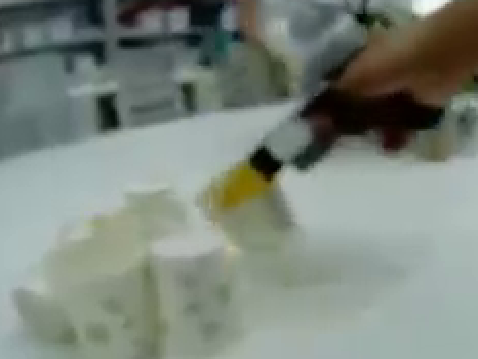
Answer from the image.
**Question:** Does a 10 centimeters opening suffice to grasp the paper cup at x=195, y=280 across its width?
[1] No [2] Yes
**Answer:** [2]

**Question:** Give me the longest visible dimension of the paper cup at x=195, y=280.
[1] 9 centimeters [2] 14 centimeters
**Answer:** [1]

